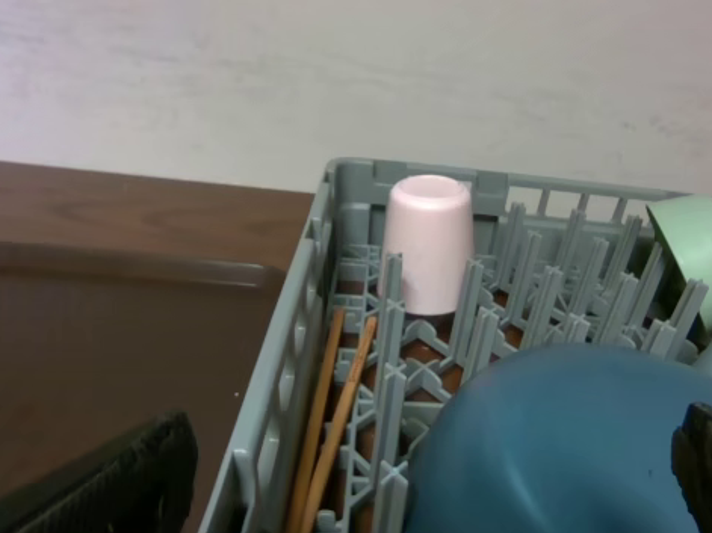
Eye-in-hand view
How far is the brown serving tray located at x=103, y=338 laterally from where the fingertips are (centimeters)? No need to be exact. Format: JSON Count right as positive.
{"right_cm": -23}
How far is the brown serving tray from where the picture was taken (centimeters)? No need to be exact. Format: JSON
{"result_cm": 34}
